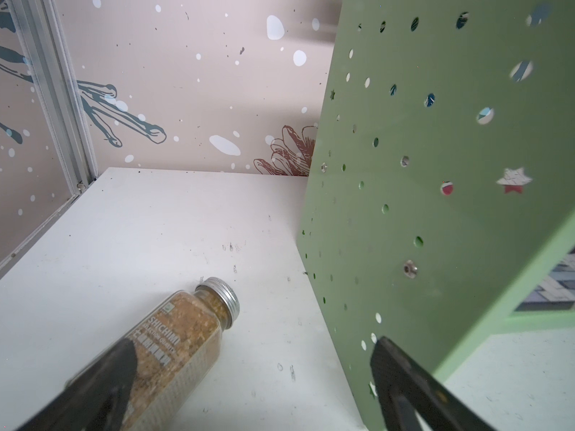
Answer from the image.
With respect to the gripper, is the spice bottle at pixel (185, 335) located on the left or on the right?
Left, no doubt.
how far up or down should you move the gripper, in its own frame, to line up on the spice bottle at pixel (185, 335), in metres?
Shift 0.058 metres down.
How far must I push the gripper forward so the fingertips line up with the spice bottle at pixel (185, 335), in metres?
Still 0.051 metres.
